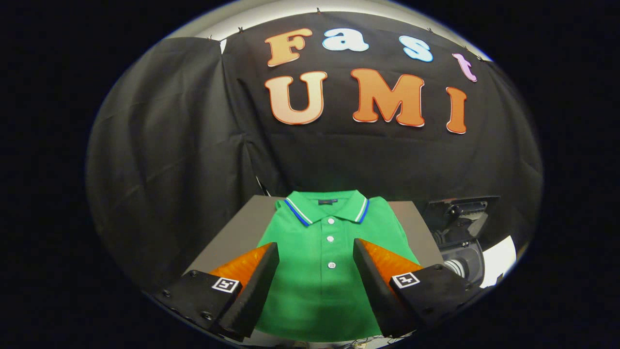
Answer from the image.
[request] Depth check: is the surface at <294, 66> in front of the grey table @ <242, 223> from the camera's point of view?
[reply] no
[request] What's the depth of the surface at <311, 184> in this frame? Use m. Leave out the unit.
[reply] 1.010
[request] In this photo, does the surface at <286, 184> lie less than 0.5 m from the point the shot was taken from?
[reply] no
